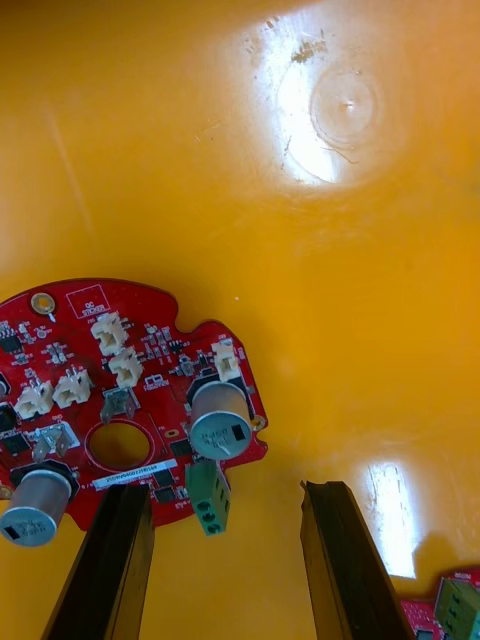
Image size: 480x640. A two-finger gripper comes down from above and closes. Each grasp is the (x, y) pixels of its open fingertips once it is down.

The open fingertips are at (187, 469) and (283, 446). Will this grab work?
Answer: No

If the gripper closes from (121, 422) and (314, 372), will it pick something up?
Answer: Yes

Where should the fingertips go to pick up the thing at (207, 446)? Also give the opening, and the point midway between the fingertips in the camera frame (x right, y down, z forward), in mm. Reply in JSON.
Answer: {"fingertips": [[147, 413], [285, 376]], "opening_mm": 40, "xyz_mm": [-4, 24, 110]}

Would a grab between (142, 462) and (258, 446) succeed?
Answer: No

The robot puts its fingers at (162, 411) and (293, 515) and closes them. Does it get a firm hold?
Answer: No

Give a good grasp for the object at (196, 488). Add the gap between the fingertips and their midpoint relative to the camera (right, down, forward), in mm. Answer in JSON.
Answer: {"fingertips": [[160, 502], [258, 470]], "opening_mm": 33, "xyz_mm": [-7, 55, 123]}

